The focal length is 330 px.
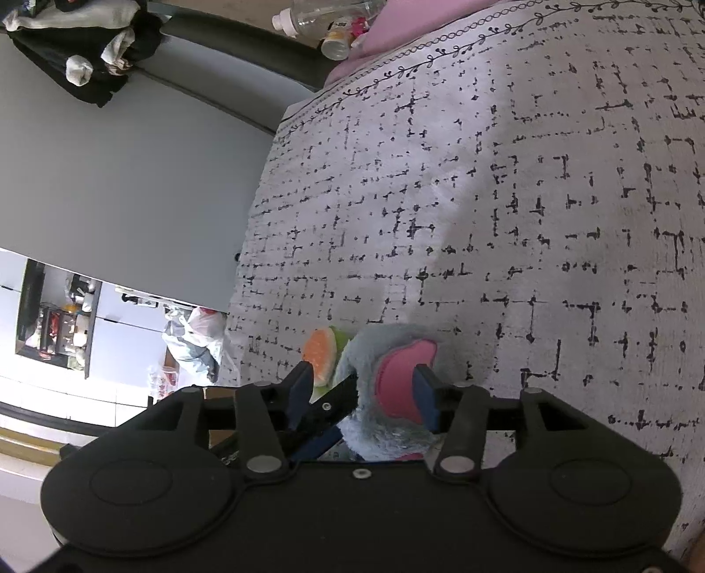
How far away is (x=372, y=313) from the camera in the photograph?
0.294 metres

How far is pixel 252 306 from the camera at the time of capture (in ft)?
1.538

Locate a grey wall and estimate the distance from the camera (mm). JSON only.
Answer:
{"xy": [132, 176], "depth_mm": 1063}

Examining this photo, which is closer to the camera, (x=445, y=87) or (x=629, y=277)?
(x=629, y=277)

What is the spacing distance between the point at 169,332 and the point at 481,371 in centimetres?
162.9

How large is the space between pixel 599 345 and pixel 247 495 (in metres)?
0.183

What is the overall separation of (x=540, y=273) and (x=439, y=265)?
3.33 inches

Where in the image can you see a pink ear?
(399, 379)

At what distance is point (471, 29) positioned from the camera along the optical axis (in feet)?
0.848

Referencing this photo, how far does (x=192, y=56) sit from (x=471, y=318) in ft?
4.526

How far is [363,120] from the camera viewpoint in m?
0.359

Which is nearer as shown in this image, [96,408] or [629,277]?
[629,277]

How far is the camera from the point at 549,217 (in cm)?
18.5

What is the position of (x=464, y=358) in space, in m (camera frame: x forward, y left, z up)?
(0.210, -0.068, -0.045)

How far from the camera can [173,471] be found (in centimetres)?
4.8

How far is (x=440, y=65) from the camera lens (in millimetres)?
290

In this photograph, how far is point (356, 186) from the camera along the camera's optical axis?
0.350 meters

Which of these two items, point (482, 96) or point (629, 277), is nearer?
point (629, 277)

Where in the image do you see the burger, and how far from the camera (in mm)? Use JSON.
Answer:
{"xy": [322, 357], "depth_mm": 282}

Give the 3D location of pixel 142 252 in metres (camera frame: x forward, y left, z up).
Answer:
(1.134, 0.907, 0.157)
